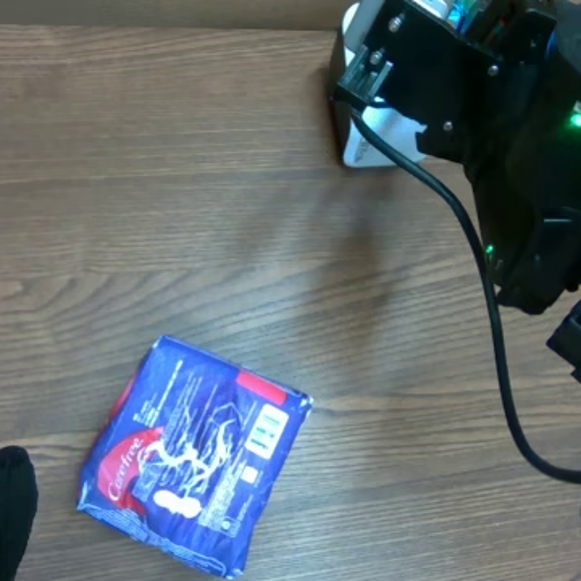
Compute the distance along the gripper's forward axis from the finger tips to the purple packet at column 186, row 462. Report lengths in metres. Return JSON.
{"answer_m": 0.185}

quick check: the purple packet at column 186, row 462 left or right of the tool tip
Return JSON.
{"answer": "left"}

